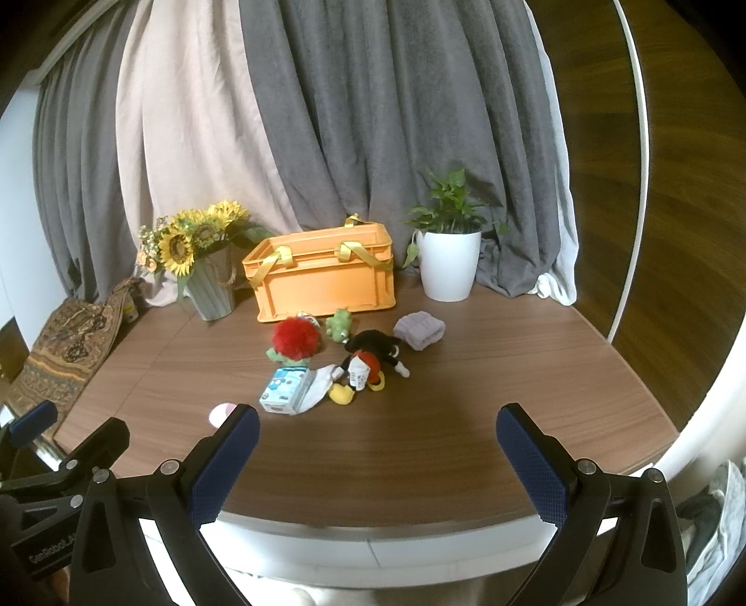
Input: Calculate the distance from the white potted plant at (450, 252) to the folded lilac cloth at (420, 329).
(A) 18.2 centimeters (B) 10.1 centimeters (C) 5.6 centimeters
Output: (A)
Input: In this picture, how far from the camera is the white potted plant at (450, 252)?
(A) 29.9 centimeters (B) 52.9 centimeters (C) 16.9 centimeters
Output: (B)
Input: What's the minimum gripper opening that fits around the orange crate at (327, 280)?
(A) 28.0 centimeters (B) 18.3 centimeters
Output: (A)
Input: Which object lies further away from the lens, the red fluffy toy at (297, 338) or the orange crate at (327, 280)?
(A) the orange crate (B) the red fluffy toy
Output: (A)
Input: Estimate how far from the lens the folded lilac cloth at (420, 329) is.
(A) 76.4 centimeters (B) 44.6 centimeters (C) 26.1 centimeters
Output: (B)
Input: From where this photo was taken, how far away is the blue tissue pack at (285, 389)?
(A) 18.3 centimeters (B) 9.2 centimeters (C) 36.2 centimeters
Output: (C)
